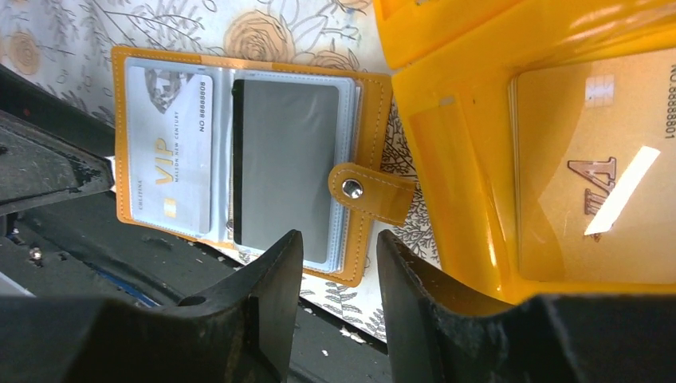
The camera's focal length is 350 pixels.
> The pale VIP credit card at pixel (170, 95), the card holder at pixel (381, 203): which is nearer to the fingertips? Answer in a sentence.
Out of the pale VIP credit card at pixel (170, 95) and the card holder at pixel (381, 203), the TCP is closer to the card holder.
